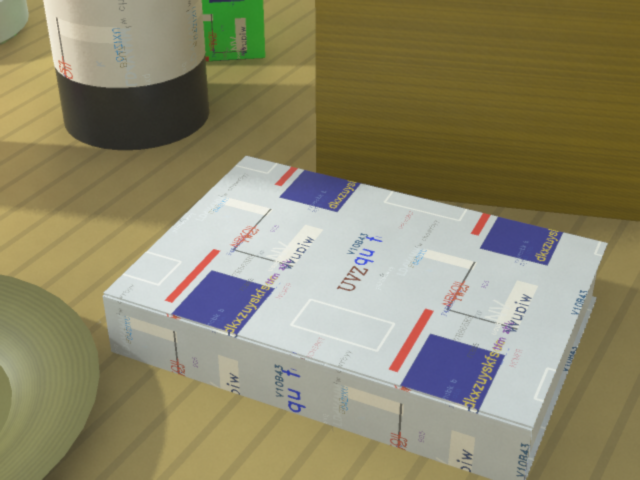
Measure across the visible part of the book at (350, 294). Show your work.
Physical size ≈ 18.7 cm
Endpoints: (165, 233), (569, 367)
Size in the image = √((569 − 165)² + (367 − 233)²) = 426 px
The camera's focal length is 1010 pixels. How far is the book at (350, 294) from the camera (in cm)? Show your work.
Depth = focal length × physical size / size in the image = 1010 × 18.7 / 426 = 44.3 cm
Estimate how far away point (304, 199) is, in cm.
48.0
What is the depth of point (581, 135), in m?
0.500
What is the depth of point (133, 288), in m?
0.424
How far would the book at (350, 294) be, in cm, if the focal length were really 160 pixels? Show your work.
Depth = focal length × physical size / size in the image = 160 × 18.7 / 426 = 7.0 cm
